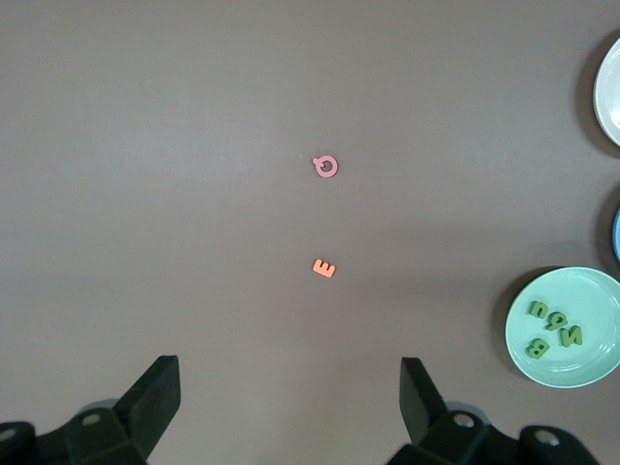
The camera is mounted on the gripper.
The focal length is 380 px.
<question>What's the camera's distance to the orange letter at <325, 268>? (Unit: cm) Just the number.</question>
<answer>59.8</answer>
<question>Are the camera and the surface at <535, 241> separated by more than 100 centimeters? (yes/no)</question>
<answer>no</answer>
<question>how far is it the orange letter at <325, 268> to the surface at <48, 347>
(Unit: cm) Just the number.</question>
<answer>49.6</answer>
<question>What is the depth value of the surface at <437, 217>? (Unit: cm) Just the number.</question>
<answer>58.8</answer>
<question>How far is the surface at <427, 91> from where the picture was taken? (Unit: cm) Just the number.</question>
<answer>56.2</answer>
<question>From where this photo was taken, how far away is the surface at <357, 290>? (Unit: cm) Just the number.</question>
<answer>60.9</answer>
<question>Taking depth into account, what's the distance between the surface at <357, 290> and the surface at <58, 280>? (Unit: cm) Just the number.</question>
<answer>49.9</answer>
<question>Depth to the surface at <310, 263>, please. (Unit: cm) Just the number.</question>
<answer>60.6</answer>
